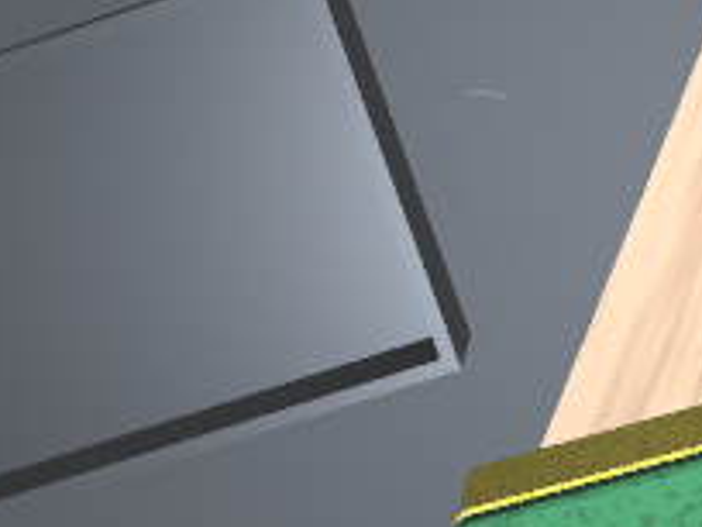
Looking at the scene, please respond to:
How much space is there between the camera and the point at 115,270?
15.10 inches

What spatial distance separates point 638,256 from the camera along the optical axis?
370 mm

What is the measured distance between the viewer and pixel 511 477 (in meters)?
0.371

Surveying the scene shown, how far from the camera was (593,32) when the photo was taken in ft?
1.179

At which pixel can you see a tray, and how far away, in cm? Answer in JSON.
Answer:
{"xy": [115, 242], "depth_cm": 38.2}

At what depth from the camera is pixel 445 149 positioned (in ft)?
1.214

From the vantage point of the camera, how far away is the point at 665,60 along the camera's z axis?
35.9 centimetres
